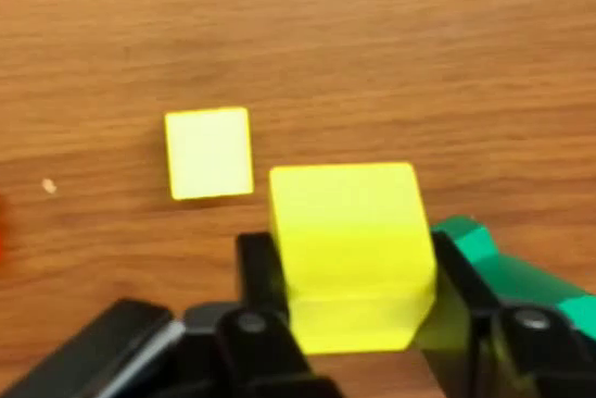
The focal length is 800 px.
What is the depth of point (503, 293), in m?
0.262
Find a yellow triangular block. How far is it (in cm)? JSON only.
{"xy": [353, 252], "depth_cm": 15.5}
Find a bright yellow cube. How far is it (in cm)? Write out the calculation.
Location: (207, 153)
Endpoints: (205, 109), (213, 197)
Span in the image = √((213 - 205)² + (197 - 109)²) = 88 px
Actual span ≈ 3.2 cm
Distance from the camera = focal length × actual span / span in the image = 800 × 3.2 / 88 = 29.1 cm
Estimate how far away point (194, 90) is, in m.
0.311
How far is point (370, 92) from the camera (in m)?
0.313
